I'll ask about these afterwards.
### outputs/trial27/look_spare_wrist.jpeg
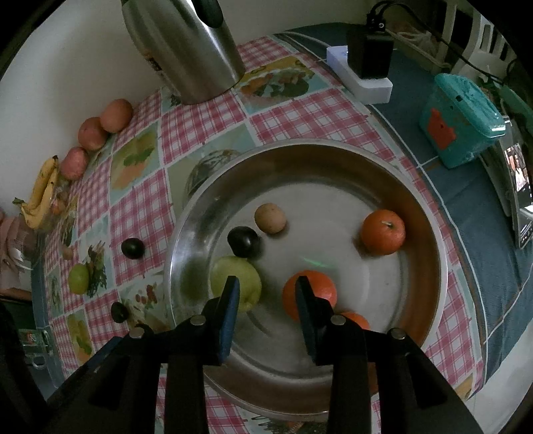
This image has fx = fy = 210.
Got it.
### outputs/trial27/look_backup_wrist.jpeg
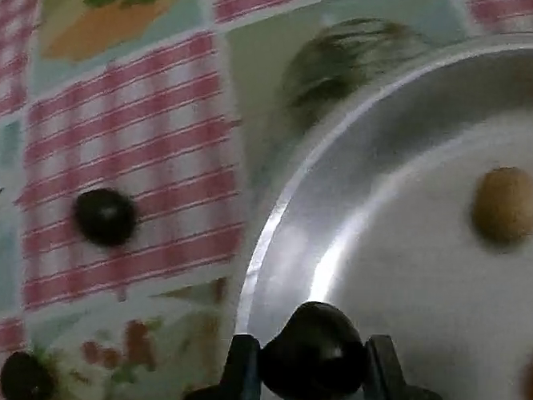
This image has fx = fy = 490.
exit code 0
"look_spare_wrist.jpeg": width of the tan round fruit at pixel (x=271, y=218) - 3.0 cm
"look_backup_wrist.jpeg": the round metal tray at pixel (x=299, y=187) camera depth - 16.8 cm
